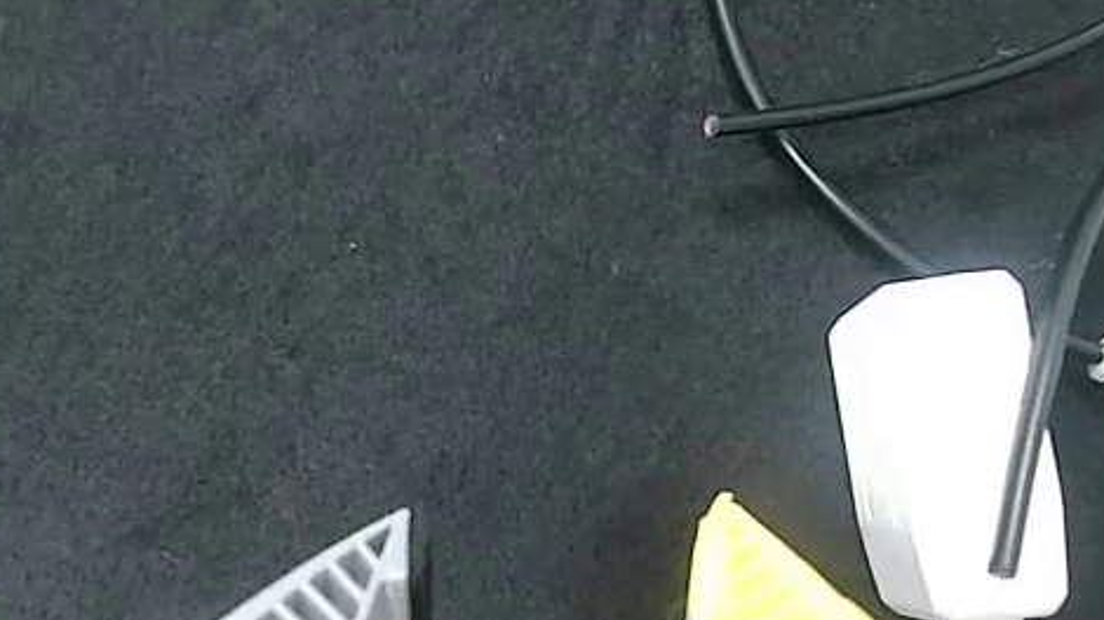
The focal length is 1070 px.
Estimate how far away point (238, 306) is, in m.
0.18
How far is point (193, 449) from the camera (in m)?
0.18
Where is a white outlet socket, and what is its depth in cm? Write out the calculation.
Pixel: (945, 449)
Edge pixels: (851, 493), (1054, 458)
Span in pixels = √((1054 - 851)² + (493 - 458)²) = 206 px
True span ≈ 3.0 cm
Distance = focal length × true span / span in pixels = 1070 × 3.0 / 206 = 15.6 cm
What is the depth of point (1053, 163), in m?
0.18
